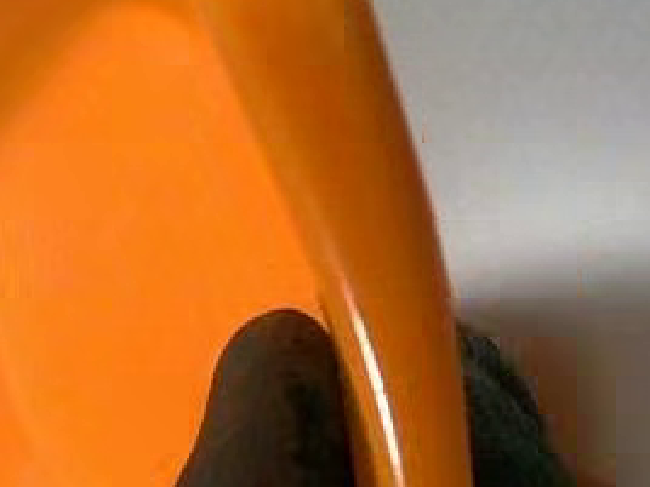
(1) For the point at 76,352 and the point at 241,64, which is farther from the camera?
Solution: point at 76,352
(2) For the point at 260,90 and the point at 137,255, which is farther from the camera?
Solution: point at 137,255
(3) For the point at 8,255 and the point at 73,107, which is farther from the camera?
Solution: point at 8,255
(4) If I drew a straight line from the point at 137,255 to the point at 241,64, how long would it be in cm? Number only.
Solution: 9
